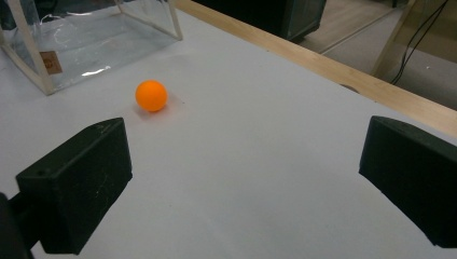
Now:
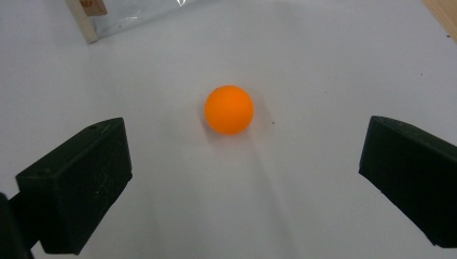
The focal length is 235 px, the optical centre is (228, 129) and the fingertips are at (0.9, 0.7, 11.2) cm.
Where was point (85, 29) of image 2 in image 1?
[46, 84]
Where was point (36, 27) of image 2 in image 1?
[3, 96]
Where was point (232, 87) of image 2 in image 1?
[149, 81]
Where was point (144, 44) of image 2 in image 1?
[90, 87]
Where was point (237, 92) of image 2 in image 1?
[153, 82]
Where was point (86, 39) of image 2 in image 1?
[45, 93]
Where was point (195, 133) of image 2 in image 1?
[133, 119]
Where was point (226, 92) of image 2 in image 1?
[146, 83]
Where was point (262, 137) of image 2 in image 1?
[179, 111]
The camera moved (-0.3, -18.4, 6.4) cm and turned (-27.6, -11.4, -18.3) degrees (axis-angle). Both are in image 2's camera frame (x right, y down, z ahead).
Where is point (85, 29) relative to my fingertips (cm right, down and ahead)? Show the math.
Match in image 1: (46, 84)
Lens distortion: small
Without the rotation = (46, 84) rotated by (27.6, 11.4, 18.3) degrees = (116, -103)
Disparity in y = -103 - 29 = -132 px
Pixels from centre = -103 - 129 = -232 px
Depth = (focal length × move down - pixels from centre × move ahead) / disparity = (235 × (-18.4) - (-232) × 6.4) / (-132) = (-4324 - (-1484.8)) / (-132) = -2839.2 / (-132) = 21.5 cm
Right of the camera = (x - centre x) × depth / focal length = (85 - 228) × 21.5 / 235 = -13.1 cm
Down from the camera = (y - centre y) × depth / focal length = (29 - 129) × 21.5 / 235 = -9.1 cm
From the fingertips = (right, down, depth) - fingertips = (-13.1, -9.1, 21.5) - (0.9, 0.7, 11.2) = (-14.0, -9.8, 10.3) cm
Between the fingers? no
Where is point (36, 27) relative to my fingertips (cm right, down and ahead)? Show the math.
Match in image 1: (3, 96)
Lens distortion: small
Without the rotation = (3, 96) rotated by (27.6, 11.4, 18.3) degrees = (74, -96)
Disparity in y = -96 - 27 = -123 px
Pixels from centre = -96 - 129 = -225 px
Depth = (focal length × move down - pixels from centre × move ahead) / disparity = (235 × (-18.4) - (-225) × 6.4) / (-123) = (-4324 - (-1440)) / (-123) = -2884 / (-123) = 23.4 cm
Right of the camera ≈ -19.3 cm
Down from the camera ≈ -10.2 cm
From the fingertips = (right, down, depth) - fingertips = (-19.3, -10.2, 23.4) - (0.9, 0.7, 11.2) = (-20.2, -10.9, 12.2) cm
Between the fingers? no
